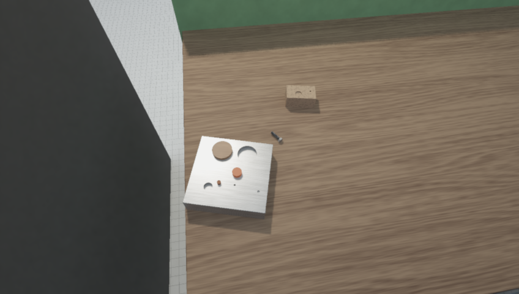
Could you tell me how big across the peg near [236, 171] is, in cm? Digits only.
2

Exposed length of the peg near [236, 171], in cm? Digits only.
1

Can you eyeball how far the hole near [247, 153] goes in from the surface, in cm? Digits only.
1

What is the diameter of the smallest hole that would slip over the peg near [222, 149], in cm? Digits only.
5

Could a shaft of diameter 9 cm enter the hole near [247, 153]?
no

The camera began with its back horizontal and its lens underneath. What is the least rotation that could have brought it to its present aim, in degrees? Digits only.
32

